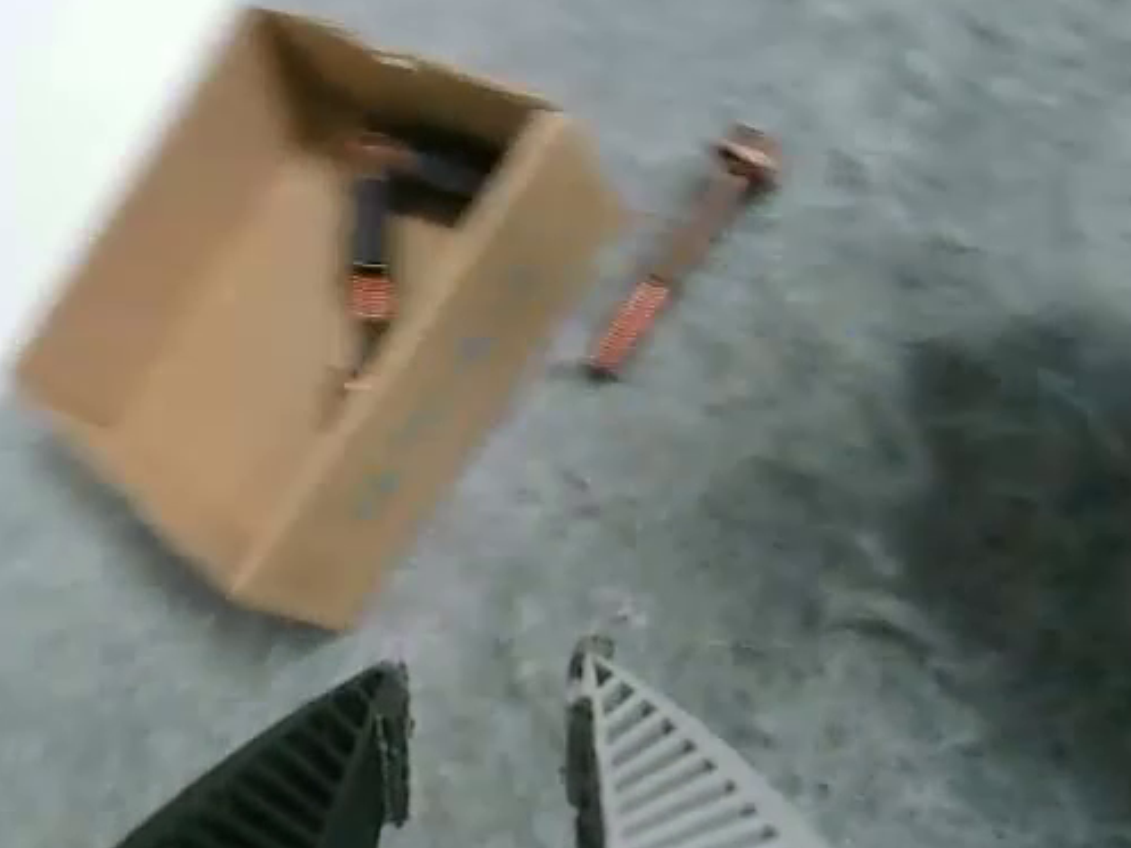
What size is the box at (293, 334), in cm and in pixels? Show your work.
Real span: about 16.3 cm
Edge pixels: (162, 537), (464, 73)
Apparent span = sqrt((464 - 162)^2 + (537 - 73)^2) = 554 px
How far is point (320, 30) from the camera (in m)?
0.349
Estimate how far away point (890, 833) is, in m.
0.225
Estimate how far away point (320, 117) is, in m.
0.383
